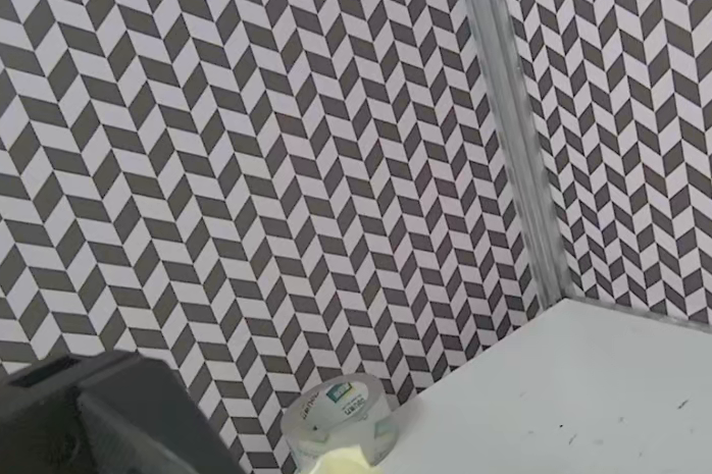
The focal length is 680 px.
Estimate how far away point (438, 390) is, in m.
0.718
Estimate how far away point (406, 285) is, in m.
0.775
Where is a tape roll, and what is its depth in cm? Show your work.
Pixel: (342, 412)
Opposite edges: (281, 426), (393, 415)
Size in the image = √((393 - 281)² + (426 - 415)²) = 113 px
Physical size ≈ 11.2 cm
Depth = focal length × physical size / size in the image = 680 × 11.2 / 113 = 67.4 cm
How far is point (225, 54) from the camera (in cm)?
63.9
